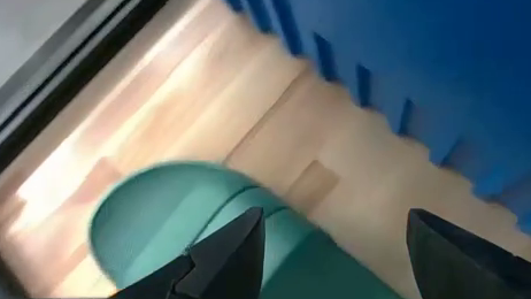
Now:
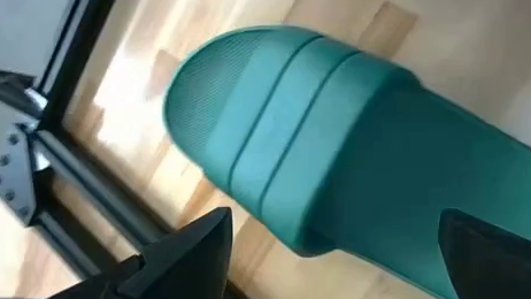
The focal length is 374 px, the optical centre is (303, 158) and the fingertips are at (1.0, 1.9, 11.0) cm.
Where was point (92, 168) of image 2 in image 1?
out of view
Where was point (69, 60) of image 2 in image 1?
[5, 146]
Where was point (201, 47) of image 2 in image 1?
[148, 168]
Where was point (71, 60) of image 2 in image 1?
[7, 146]
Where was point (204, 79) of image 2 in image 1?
[142, 199]
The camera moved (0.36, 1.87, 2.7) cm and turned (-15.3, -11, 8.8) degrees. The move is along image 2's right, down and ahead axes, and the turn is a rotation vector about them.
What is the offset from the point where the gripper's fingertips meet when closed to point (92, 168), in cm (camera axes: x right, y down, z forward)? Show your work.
Match in image 1: out of view, so can't triangulate
Depth by eye: about 27.5 cm
Right of the camera: about -15.7 cm
Down from the camera: about 0.7 cm
Offset = (right, down, depth) - fingertips = (-15.7, 0.7, 27.5) - (1.0, 1.9, 11.0) = (-16.7, -1.2, 16.5) cm
Between the fingers? no
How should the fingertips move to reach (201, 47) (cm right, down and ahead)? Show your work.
Match in image 1: (148, 168)
Lens distortion: small
Without the rotation = (148, 168) rotated by (15.3, 11, -8.8) degrees = (220, 87)
Parallax in y = 87 - 47 = 40 px
Pixels from centre = 87 - 158 = -71 px
Depth = (focal length * move down - pixels from centre * move ahead) / parallax = (374 * 1.87 - (-71) * 2.7) / 40 = (699.38 - (-191.7)) / 40 = 891.08 / 40 = 22.3 cm
Right of the camera = (x - centre x) * depth / focal length = (201 - 303) * 22.3 / 374 = -6.1 cm
Down from the camera = (y - centre y) * depth / focal length = (47 - 158) * 22.3 / 374 = -6.6 cm
Offset = (right, down, depth) - fingertips = (-6.1, -6.6, 22.3) - (1.0, 1.9, 11.0) = (-7.1, -8.5, 11.3) cm
Between the fingers? no
